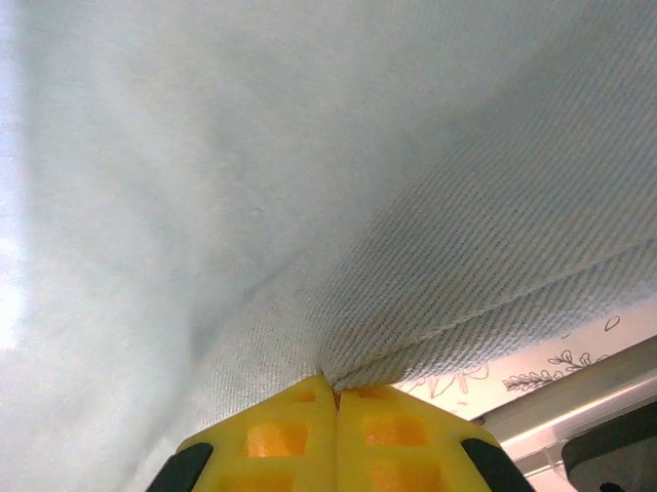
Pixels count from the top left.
Camera distance of the surface at (272, 140), in centimetres?
Answer:
around 13.1 centimeters
Give me the difference in range between the surface at (312, 198) and the surface at (463, 40), the first being farther. Use centimetres.
Answer:
around 3.0 centimeters
If you measured from the camera, would the surface at (158, 330) or the surface at (598, 190) be closer?
Answer:
the surface at (598, 190)
Calculate the distance from the surface at (312, 198) to the surface at (435, 387). Use centimetres.
Answer:
around 8.4 centimeters
